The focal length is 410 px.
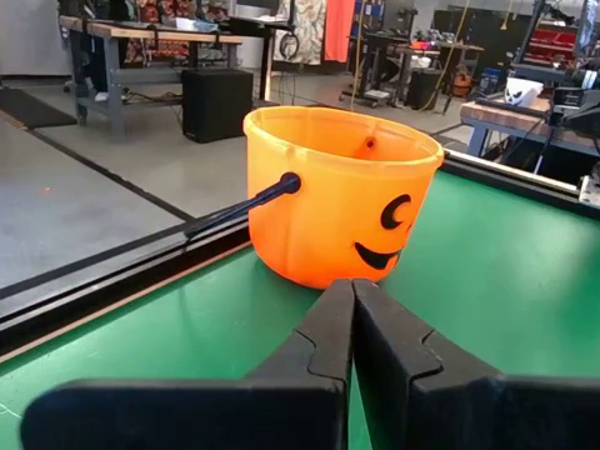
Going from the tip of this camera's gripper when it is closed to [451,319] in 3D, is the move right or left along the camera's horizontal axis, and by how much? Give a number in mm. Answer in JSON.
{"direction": "right", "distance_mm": 120}

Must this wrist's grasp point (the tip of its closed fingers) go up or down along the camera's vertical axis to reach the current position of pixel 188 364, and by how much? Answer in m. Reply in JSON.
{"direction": "down", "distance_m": 0.076}

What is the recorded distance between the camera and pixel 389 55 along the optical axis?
5371mm

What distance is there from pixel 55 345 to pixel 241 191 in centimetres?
257.3

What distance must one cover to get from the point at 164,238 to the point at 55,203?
744 mm

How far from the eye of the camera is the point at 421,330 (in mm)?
73

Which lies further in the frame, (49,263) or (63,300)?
(49,263)

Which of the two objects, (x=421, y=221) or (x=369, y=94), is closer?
(x=421, y=221)

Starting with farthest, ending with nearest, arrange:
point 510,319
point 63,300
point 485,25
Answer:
point 485,25 > point 510,319 > point 63,300

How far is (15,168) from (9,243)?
1046 millimetres

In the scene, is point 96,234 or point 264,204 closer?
point 264,204

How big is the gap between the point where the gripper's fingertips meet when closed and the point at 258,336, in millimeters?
216

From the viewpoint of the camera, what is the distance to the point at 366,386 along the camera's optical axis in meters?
0.087

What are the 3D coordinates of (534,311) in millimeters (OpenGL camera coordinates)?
(224, -83, -375)

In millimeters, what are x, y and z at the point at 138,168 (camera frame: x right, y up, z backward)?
(-1170, 412, -2986)

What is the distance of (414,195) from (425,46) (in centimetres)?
554.8

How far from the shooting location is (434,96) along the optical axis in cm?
534.5

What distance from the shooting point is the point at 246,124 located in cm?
32.6

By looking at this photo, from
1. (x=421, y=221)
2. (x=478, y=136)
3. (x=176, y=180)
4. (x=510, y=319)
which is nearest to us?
(x=510, y=319)

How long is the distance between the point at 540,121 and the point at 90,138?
10.843 feet

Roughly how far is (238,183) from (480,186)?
94.87 inches

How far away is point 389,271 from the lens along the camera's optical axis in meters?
0.381

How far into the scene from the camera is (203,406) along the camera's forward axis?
3.5 centimetres

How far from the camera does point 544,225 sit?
56.7 cm

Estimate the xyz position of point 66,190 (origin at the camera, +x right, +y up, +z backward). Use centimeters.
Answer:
(-142.8, 21.0, -253.5)

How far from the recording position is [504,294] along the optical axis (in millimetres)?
396

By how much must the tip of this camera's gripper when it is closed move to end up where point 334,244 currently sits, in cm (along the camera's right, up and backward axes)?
(1.3, 0.5, -21.4)
